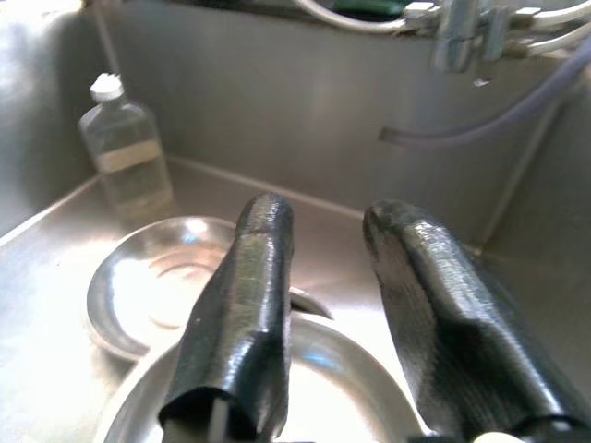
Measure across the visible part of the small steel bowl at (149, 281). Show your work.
Real span ~ 16.4 cm
Edges: (109, 352), (187, 216)
Apparent span = sqrt((187 - 109)**2 + (352 - 216)**2) = 157 px
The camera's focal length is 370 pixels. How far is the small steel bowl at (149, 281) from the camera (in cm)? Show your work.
Distance = focal length * real span / apparent span = 370 * 16.4 / 157 = 38.6 cm
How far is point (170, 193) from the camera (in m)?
0.497
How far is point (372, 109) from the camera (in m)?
0.372
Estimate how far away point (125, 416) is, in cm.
24.0
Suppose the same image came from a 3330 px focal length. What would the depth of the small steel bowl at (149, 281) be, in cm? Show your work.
Distance = focal length * real span / apparent span = 3330 * 16.4 / 157 = 347.8 cm
